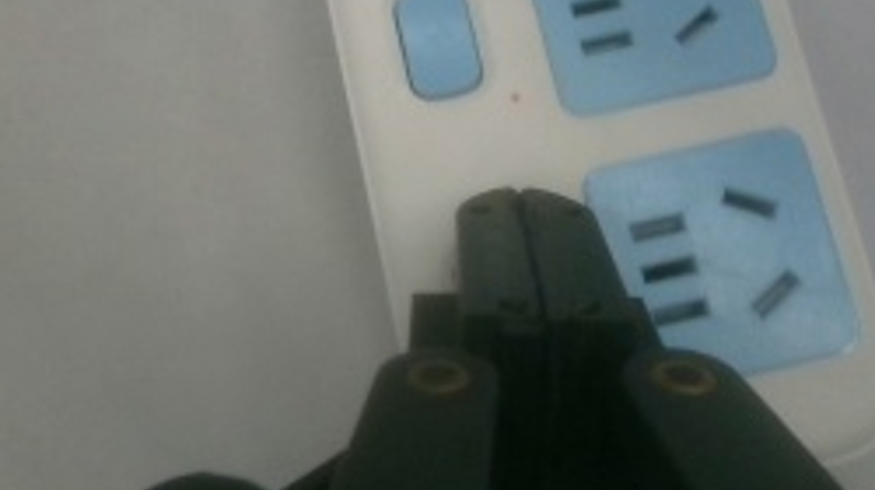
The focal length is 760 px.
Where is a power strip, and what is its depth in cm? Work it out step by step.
Position in the image: (568, 33)
Edge pixels: (365, 163), (807, 71)
Span in pixels = √((807 − 365)² + (163 − 71)²) = 451 px
Actual span ≈ 6.9 cm
Depth = focal length × actual span ÷ span in pixels = 760 × 6.9 ÷ 451 = 11.6 cm
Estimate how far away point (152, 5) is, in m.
0.150
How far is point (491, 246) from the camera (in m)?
0.085
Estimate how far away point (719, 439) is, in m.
0.063
